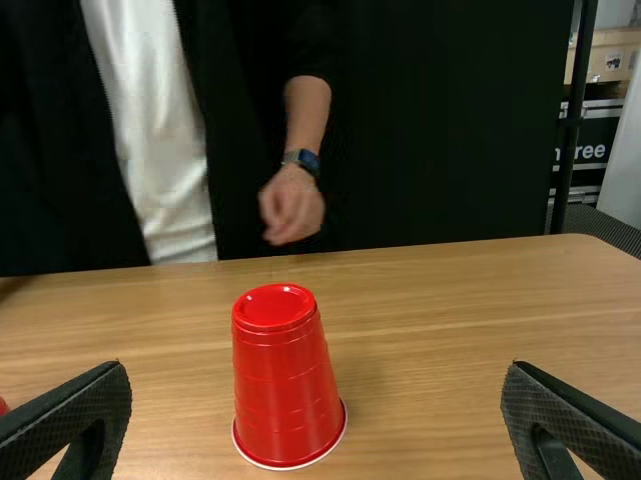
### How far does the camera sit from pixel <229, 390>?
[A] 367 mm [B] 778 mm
[A]

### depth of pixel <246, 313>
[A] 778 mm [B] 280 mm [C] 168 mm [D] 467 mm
[B]

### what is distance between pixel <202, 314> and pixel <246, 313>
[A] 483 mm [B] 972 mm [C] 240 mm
[C]

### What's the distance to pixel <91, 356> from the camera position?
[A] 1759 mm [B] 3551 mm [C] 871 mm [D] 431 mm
[D]

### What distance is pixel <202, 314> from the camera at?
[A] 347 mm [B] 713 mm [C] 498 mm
[C]

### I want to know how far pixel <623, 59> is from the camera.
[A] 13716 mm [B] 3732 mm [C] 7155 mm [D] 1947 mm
[D]

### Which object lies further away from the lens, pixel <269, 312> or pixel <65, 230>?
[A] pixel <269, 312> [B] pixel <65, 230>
[B]

